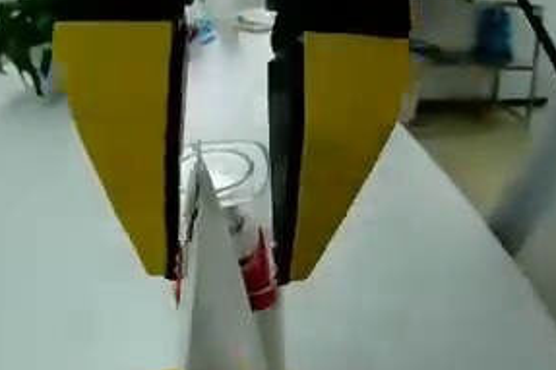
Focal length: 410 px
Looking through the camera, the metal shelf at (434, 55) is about 224.1 centimeters away.
